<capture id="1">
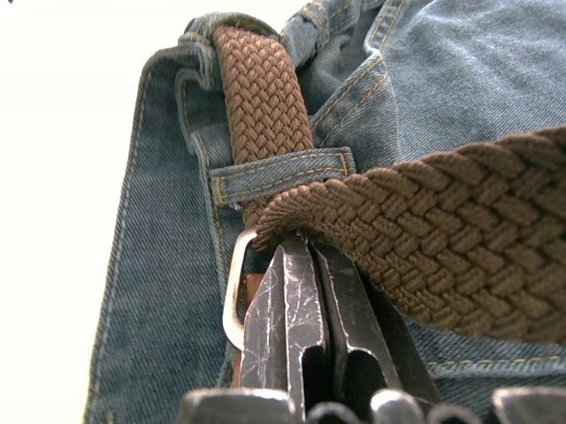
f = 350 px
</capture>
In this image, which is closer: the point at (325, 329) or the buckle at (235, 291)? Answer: point at (325, 329)
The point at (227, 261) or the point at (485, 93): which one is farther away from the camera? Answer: point at (485, 93)
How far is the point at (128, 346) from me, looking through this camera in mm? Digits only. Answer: 105
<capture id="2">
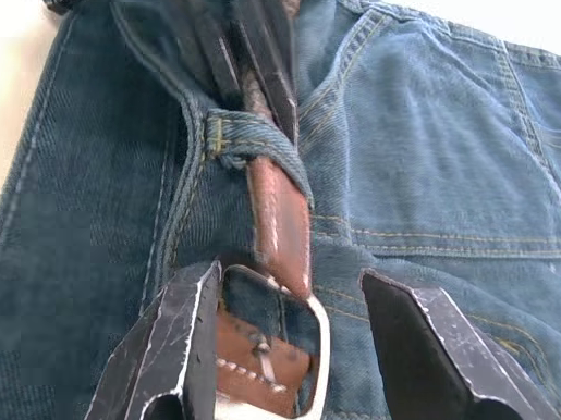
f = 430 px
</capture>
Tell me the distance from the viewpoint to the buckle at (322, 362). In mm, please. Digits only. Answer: 125
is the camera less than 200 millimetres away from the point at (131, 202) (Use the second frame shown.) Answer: Yes
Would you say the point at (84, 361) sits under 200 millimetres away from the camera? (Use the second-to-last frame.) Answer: Yes
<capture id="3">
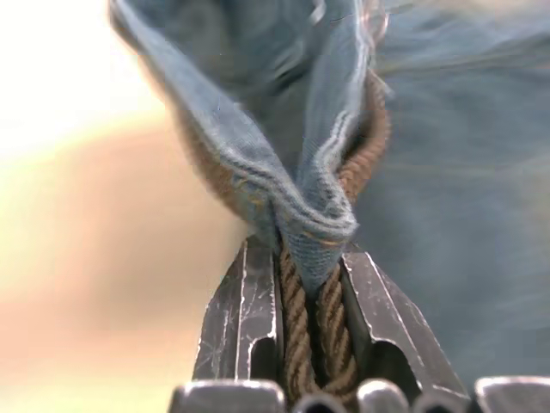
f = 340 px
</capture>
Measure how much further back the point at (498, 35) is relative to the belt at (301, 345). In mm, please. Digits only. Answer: 193
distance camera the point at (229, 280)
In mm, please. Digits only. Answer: 68
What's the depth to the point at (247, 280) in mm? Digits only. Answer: 67
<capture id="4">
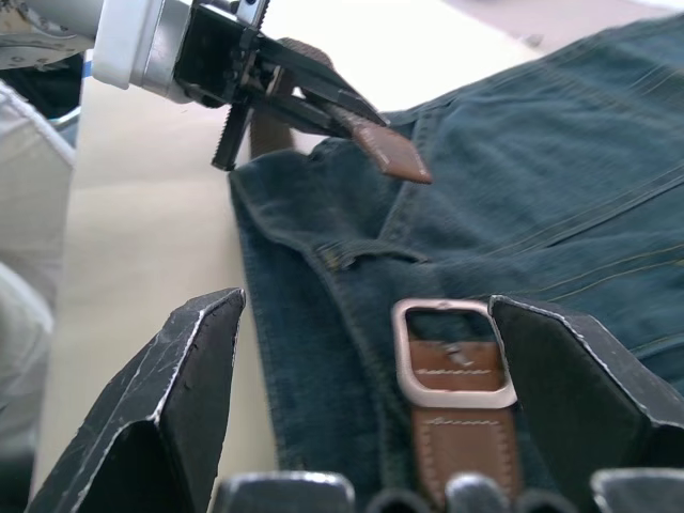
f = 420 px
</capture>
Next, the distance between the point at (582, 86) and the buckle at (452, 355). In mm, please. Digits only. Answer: 247
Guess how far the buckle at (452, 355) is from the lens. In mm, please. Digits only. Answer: 150
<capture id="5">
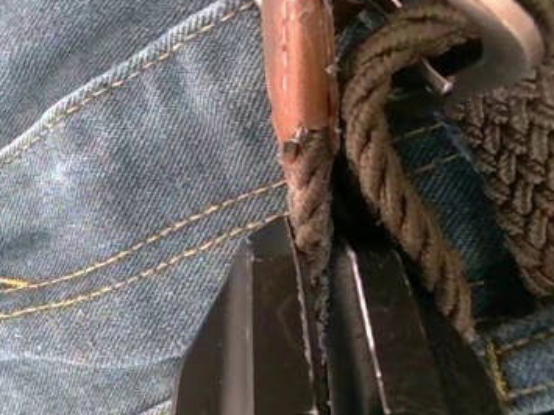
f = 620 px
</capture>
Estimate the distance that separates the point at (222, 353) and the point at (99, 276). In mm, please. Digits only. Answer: 73
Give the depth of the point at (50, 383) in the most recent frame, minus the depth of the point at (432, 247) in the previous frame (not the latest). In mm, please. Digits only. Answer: -58
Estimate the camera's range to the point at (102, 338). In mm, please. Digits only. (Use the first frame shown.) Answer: 107
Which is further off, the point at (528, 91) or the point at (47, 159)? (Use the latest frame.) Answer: point at (47, 159)
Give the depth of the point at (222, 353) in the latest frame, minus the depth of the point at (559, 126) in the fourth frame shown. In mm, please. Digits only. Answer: -201
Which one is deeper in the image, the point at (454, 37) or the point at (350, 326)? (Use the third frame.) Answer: point at (454, 37)
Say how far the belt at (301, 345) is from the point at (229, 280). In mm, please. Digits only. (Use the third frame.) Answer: 19
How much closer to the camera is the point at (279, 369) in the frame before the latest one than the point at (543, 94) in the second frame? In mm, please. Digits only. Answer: 122
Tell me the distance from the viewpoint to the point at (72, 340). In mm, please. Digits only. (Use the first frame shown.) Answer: 109
